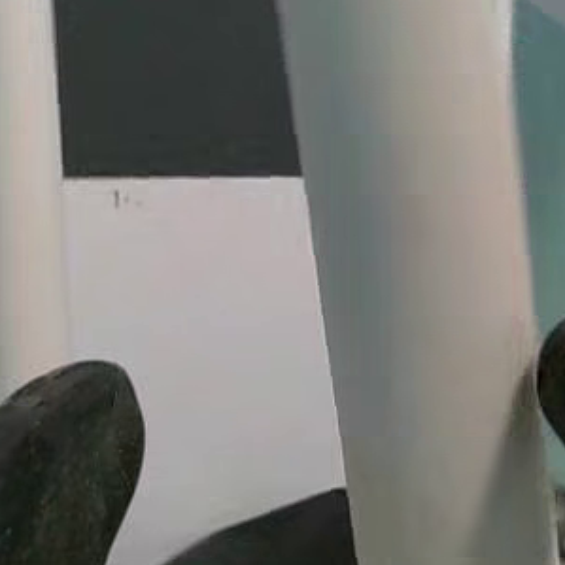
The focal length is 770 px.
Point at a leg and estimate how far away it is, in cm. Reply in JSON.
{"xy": [403, 212], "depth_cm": 9.4}
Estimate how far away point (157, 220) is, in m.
0.610
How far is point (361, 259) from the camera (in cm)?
9.7
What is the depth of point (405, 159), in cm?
9.3
